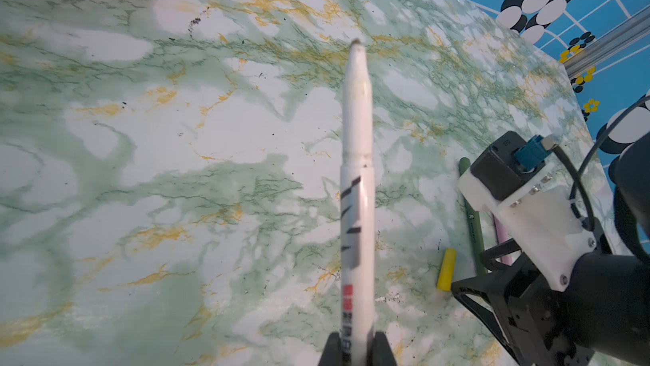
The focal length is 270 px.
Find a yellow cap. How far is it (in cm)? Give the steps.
Position in the image: (446, 269)
Opposite edges: (443, 290), (451, 248)
Size in pixels = sqrt((451 - 443)^2 + (290 - 248)^2) = 43 px
Actual size ≈ 3.9 cm
Distance from the camera = focal length * actual size / size in pixels = 270 * 3.9 / 43 = 24.5 cm
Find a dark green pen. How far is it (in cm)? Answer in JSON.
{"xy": [472, 218], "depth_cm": 30.3}
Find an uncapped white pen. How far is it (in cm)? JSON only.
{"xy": [357, 177], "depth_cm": 7.5}
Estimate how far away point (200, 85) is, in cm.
20.2
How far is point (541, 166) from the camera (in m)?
0.17
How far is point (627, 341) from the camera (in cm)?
14.1
